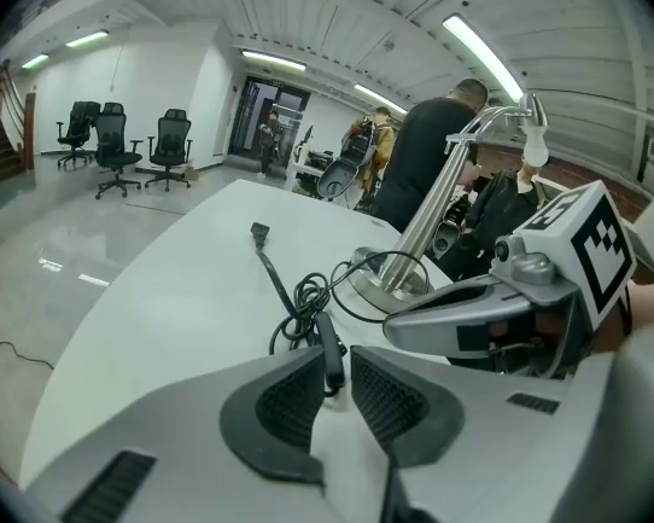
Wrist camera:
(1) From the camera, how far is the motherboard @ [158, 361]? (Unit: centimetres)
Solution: not in view
(2) Compute the depth of the point at [211, 336] in camera coordinates. (Unit: centimetres)
Solution: 13.1 cm
(3) Tell me the distance from the camera to the point at [285, 340]. (Unit: centimetres)
Solution: 15.1 cm
